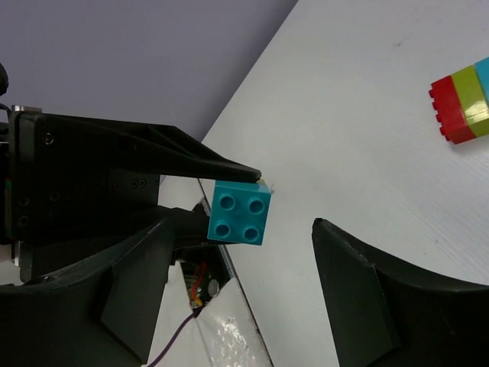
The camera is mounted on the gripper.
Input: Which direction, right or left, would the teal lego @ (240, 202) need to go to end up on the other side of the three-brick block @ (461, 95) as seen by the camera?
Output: right
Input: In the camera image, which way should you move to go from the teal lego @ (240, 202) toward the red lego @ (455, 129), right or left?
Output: right
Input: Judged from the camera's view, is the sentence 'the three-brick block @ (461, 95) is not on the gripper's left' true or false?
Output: true
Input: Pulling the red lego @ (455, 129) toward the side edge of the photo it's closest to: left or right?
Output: right
